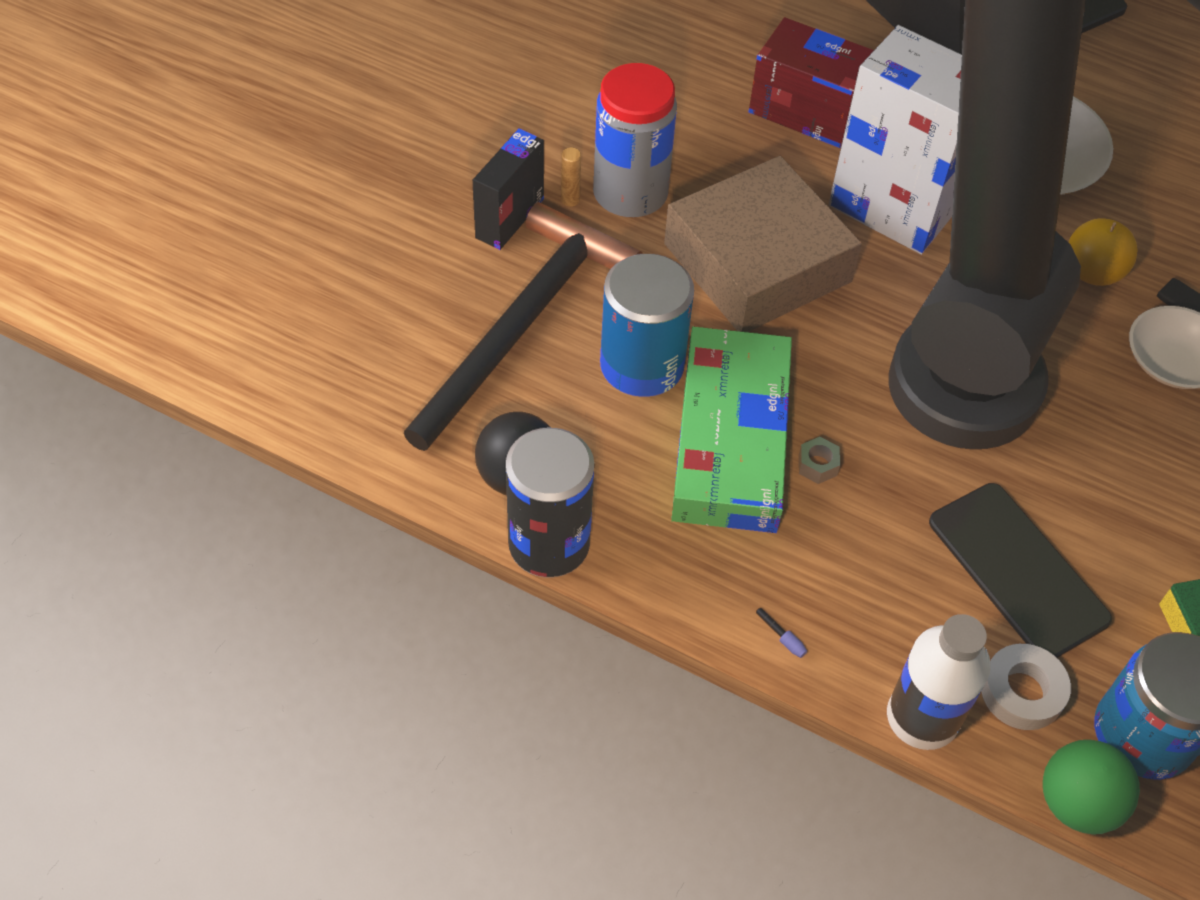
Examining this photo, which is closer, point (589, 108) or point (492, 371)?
point (492, 371)

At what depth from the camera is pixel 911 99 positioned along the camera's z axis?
4.273 ft

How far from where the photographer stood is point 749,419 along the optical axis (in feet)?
4.15

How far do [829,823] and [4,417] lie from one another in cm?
120.3

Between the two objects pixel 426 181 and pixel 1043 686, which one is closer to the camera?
pixel 1043 686

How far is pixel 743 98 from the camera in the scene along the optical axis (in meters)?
1.53

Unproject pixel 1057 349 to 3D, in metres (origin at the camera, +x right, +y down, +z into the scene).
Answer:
(0.410, -0.090, 1.367)

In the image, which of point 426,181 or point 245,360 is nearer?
point 245,360

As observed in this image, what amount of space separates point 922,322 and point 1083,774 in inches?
14.62

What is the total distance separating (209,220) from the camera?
4.656 feet

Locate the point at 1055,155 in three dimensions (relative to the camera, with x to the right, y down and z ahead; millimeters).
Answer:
(325, -210, 1087)

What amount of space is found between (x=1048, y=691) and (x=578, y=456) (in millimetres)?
398

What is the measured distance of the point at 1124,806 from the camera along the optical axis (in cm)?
107.0

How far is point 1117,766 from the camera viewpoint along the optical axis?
42.27 inches

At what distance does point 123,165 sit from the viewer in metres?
1.45

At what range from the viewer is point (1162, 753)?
1096 mm

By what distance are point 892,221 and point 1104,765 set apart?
1.840 ft
